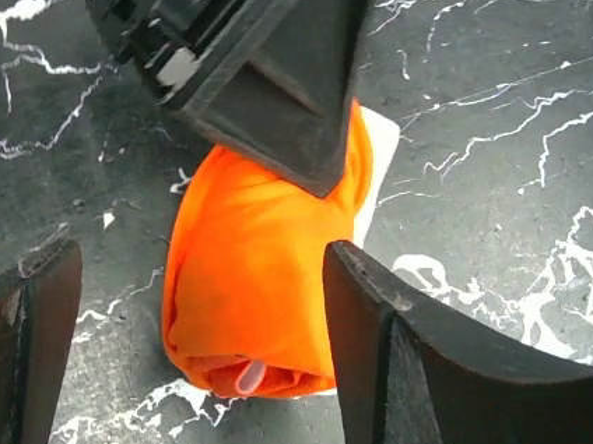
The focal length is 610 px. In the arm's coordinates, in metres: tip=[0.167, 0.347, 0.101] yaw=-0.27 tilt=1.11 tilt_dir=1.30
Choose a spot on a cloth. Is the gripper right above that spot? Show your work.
Cloth: at (245, 331)
Where the gripper would land: (205, 268)
Error right in the image ~ 0.012 m
Error up in the image ~ -0.020 m
Image right, in the arm's axes = (cos(yaw), sin(yaw)) = (cos(-0.27), sin(-0.27)) = (0.964, -0.267)
Image up, in the arm's axes = (-sin(yaw), cos(yaw)) = (0.267, 0.964)
Move = error right * image right + error up * image up = 0.012 * (0.964, -0.267) + (-0.020) * (0.267, 0.964) = (0.006, -0.022) m
Goal = tip + move = (0.167, 0.347) + (0.006, -0.022) = (0.173, 0.325) m
Distance to move = sqrt(0.006**2 + (-0.022)**2) = 0.023 m
Lined up (within 0.02 m)? 0.023 >= 0.02, so no
